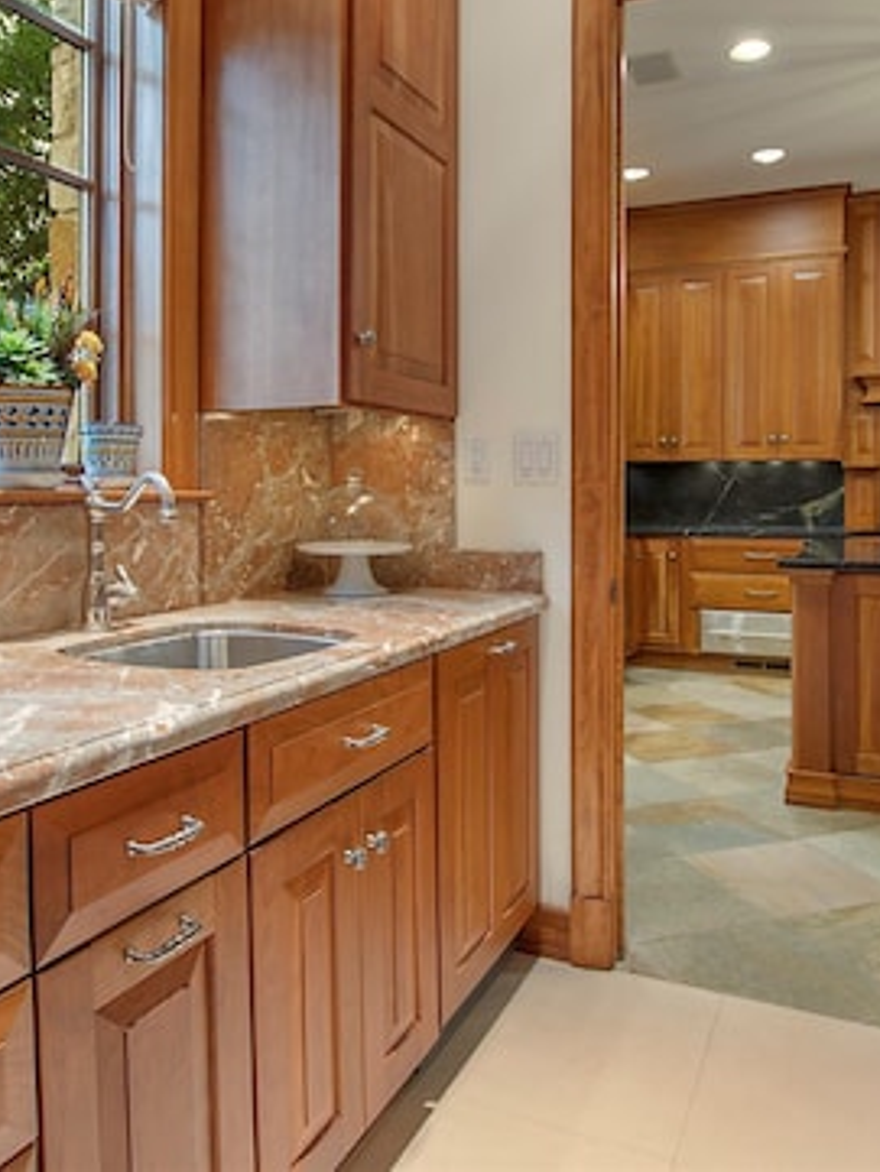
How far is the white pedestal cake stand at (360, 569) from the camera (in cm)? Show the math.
Edges: (295, 551), (411, 548)
Real size ≈ 27.7 cm
Size in the image = √((411 − 295)² + (551 − 548)²) = 116 px
Focal length ≈ 1000 px
Depth = focal length × real size ÷ size in the image = 1000 × 27.7 ÷ 116 = 238.8 cm
